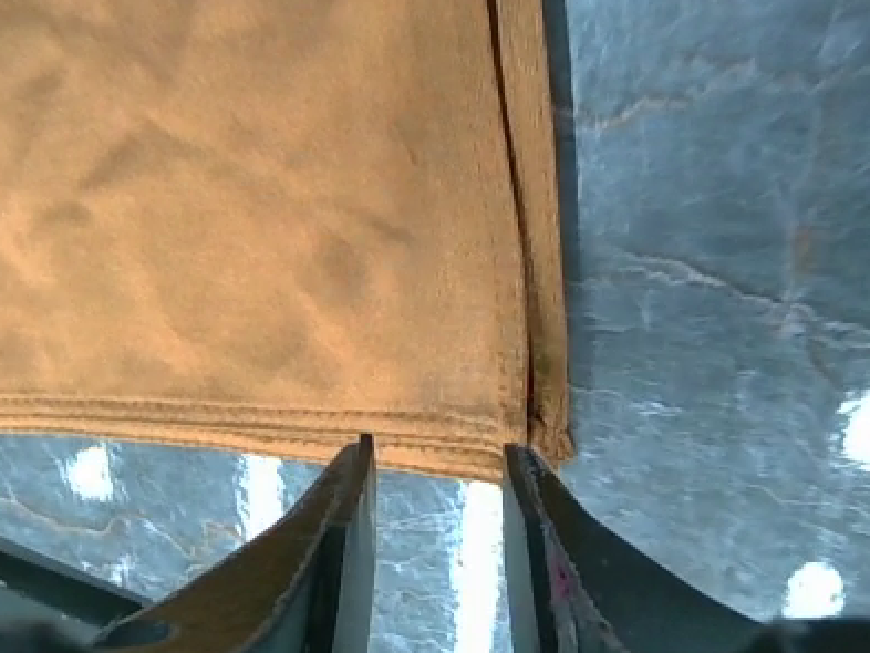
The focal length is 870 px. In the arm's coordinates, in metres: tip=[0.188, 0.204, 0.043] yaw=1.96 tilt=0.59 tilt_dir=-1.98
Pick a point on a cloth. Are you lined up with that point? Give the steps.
Cloth: at (151, 136)
Where the gripper would land: (505, 383)
Gap right in the image ≈ -0.084 m
Gap up in the image ≈ 0.042 m
Image right, in the arm's axes = (cos(yaw), sin(yaw)) = (cos(1.96), sin(1.96)) = (-0.379, 0.925)
Image up, in the arm's axes = (-sin(yaw), cos(yaw)) = (-0.925, -0.379)
Move = gap right × image right + gap up × image up = -0.084 × (-0.379, 0.925) + 0.042 × (-0.925, -0.379) = (-0.007, -0.094) m
Target = tip + move = (0.188, 0.204) + (-0.007, -0.094) = (0.181, 0.110) m
Distance to move = √((-0.007)² + (-0.094)²) = 0.094 m
Lined up (within 0.02 m)? 0.094 ≥ 0.02, so no
